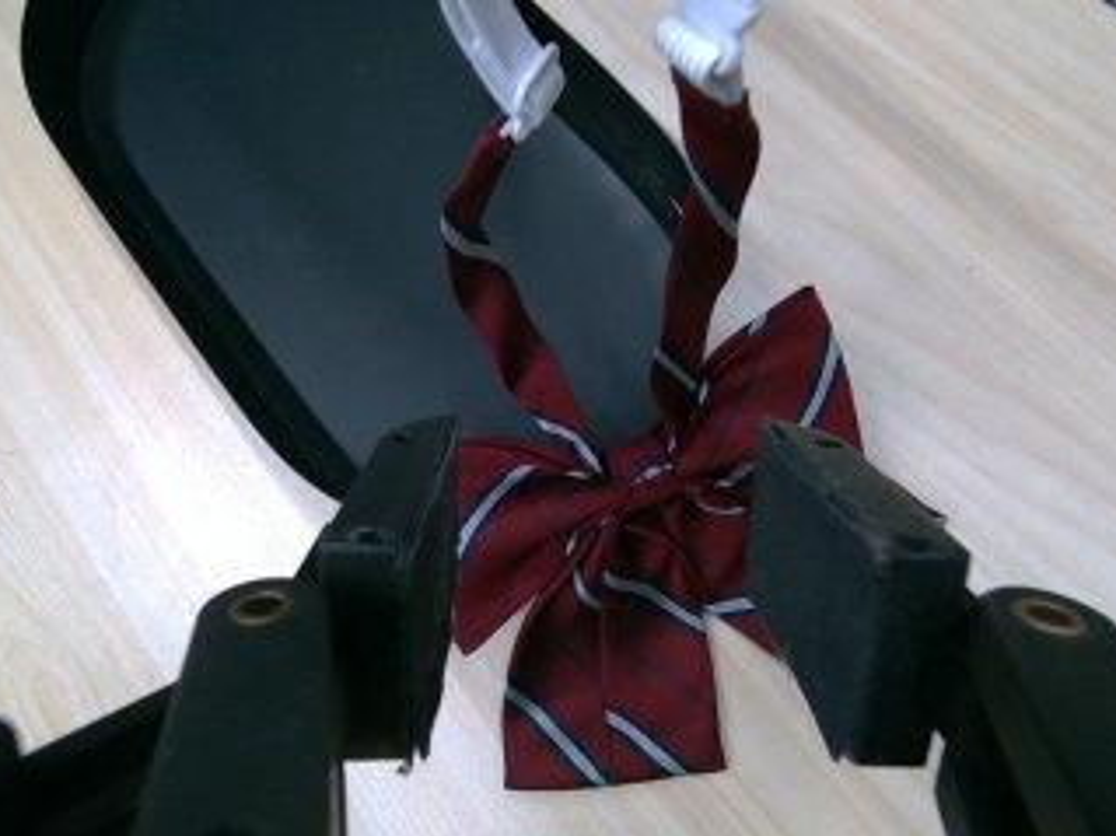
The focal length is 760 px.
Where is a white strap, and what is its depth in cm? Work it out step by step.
Location: (519, 68)
Endpoints: (477, 73), (536, 42)
Size in pixels = sqrt((536 - 477)**2 + (73 - 42)**2) = 67 px
Physical size ~ 1.1 cm
Distance from the camera = focal length * physical size / size in pixels = 760 * 1.1 / 67 = 12.5 cm
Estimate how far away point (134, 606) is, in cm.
25.2
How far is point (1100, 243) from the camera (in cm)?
23.8
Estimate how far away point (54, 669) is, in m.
0.251
